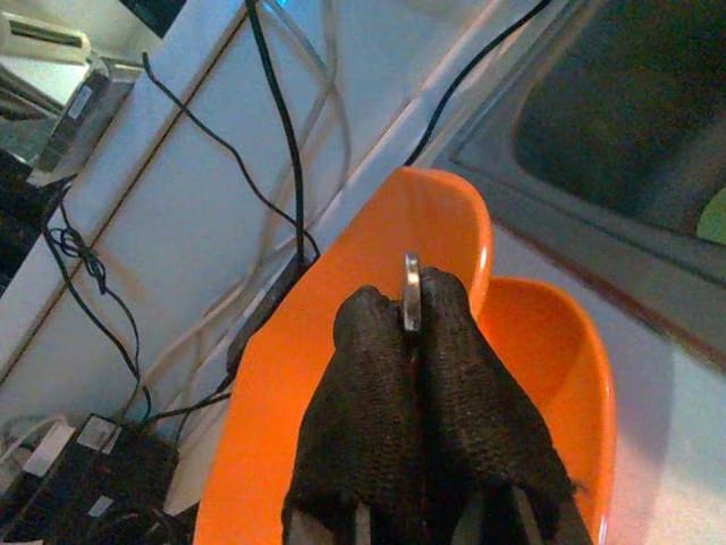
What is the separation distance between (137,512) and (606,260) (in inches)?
14.25

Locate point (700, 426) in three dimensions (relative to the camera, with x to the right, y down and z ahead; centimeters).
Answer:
(9.0, 4.1, 12.3)

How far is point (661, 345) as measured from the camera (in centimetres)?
14.3

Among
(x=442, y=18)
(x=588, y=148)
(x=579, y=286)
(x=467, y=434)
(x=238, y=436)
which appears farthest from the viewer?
(x=442, y=18)

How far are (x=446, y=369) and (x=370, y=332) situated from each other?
0.049 feet

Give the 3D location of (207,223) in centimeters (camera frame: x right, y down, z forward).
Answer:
(-15.4, -5.1, 44.0)

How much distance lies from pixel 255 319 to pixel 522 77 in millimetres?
328

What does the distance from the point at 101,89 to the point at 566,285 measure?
36.5 cm

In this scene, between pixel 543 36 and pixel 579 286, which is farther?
pixel 543 36

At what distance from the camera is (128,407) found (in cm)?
51.4

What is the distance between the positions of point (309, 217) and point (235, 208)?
2.85 inches

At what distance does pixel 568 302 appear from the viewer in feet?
0.535

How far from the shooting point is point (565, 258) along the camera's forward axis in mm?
202

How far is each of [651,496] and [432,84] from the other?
393 millimetres

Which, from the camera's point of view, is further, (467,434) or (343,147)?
(343,147)

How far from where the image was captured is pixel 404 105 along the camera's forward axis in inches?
17.28

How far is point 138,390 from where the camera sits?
50.8 centimetres

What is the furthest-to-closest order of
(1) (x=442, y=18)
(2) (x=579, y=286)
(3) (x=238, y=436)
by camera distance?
(1) (x=442, y=18) → (3) (x=238, y=436) → (2) (x=579, y=286)

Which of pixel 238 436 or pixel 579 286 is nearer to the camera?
pixel 579 286

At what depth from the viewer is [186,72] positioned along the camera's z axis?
38.4 cm

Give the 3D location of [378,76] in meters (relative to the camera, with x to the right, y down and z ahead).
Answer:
(0.010, -0.184, 0.423)

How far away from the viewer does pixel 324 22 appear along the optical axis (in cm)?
38.9

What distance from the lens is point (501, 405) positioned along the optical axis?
6.2 cm
